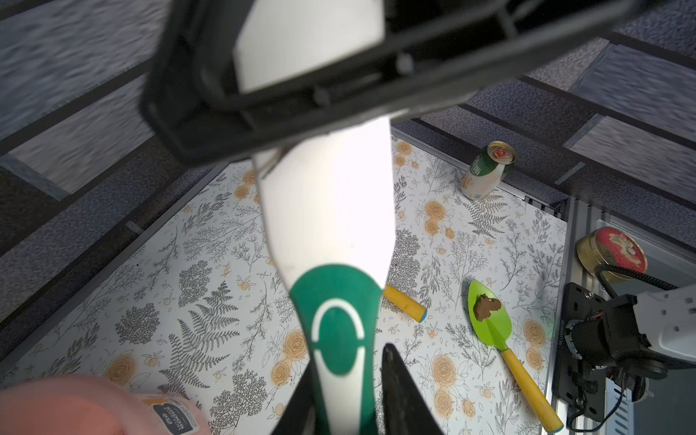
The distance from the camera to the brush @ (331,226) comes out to 5.8 cm.
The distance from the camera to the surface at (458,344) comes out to 41.1 cm.
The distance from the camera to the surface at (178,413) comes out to 27.1 cm.
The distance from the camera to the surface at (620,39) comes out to 36.7 cm.
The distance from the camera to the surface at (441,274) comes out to 46.5 cm.
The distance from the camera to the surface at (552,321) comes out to 44.1 cm.
